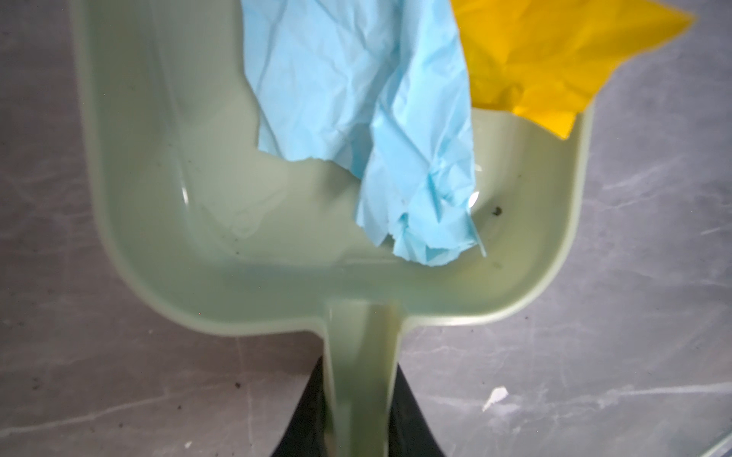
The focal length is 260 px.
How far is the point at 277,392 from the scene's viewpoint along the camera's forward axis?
0.325 feet

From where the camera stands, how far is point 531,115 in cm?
6.4

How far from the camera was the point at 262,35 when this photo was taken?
2.75 inches

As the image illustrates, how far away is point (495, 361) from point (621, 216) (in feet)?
0.244

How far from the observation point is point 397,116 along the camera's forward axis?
0.065m

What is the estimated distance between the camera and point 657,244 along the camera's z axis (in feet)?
0.351

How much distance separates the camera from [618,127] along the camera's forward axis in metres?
0.093

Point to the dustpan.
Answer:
(178, 244)

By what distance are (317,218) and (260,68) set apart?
0.043 metres

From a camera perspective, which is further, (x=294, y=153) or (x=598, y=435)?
(x=598, y=435)

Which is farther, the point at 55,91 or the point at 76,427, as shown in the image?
the point at 76,427

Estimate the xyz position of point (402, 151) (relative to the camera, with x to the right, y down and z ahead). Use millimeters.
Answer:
(12, -18, 68)

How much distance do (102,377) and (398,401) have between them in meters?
0.102

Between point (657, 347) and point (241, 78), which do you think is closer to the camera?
point (241, 78)

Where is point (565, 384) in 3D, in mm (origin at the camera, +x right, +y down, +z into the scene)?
(96, 69, 117)

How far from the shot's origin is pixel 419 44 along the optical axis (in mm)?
62

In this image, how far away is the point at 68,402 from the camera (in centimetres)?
9.0

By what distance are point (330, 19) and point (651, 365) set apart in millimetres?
194
